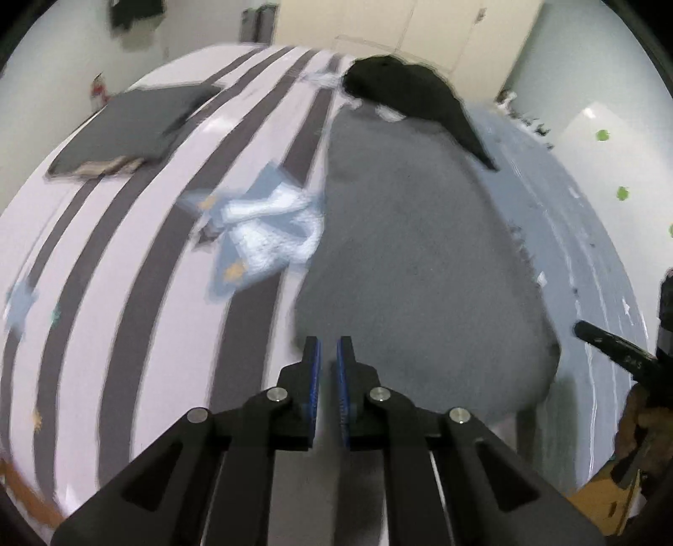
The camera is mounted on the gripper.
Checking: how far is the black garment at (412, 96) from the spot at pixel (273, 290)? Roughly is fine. 0.54 m
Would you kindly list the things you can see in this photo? I can see a black gripper, striped fabric with stars, grey and black cloth items, cream cabinet doors, a hand and another black tool at the right.
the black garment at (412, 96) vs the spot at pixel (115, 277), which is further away the black garment at (412, 96)
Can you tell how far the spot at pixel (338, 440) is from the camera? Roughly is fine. 0.16 m
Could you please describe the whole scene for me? A black two-fingered gripper is held over a surface covered with striped fabric that has star designs on it. Dark grey and black cloth items are lying on the fabric, and part of another black gripper or tool is visible at the right edge. Pale walls and cream cabinet doors can be seen in the background.
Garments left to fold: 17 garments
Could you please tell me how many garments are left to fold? There are 17 garments left to fold.
